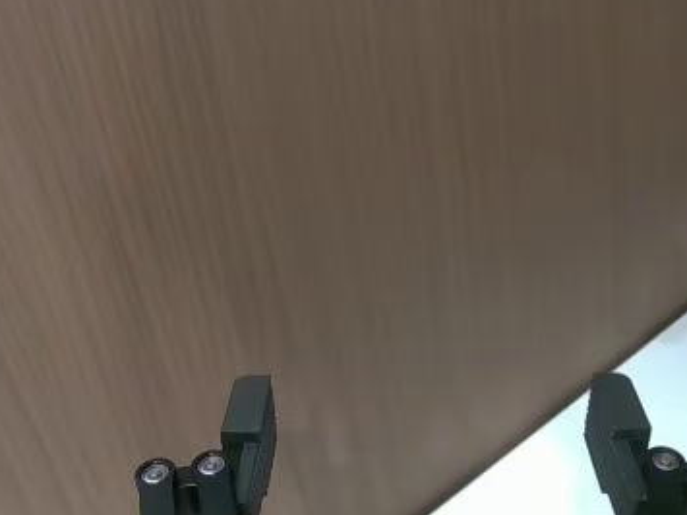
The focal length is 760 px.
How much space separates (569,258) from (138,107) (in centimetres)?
32.0

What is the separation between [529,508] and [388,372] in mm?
136

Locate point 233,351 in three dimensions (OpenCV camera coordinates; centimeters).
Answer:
(-5.1, 4.4, 36.4)

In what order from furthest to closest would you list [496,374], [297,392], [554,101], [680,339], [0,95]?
[680,339]
[496,374]
[554,101]
[297,392]
[0,95]

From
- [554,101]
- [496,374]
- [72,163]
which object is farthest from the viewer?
[496,374]

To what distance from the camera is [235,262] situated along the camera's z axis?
0.353 m

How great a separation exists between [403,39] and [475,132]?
2.99 inches

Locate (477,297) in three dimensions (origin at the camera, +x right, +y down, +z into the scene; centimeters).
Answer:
(8.2, 2.4, 46.5)

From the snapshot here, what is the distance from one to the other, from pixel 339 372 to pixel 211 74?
171 millimetres

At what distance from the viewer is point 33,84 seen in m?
0.283

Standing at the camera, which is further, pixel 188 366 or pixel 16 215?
pixel 188 366

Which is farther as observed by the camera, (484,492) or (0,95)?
(484,492)

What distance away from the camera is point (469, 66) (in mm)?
412

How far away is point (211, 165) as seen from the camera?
0.334 m

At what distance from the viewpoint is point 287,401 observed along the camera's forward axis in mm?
392

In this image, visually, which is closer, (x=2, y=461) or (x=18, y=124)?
(x=18, y=124)

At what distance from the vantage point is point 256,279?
1.190 ft

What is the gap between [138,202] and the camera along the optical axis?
1.042 ft

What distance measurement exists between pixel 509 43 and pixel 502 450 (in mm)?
272

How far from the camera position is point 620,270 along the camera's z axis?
559mm

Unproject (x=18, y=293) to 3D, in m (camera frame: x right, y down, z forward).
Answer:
(-0.122, 0.013, 0.298)

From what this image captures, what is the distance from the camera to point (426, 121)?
1.323 ft
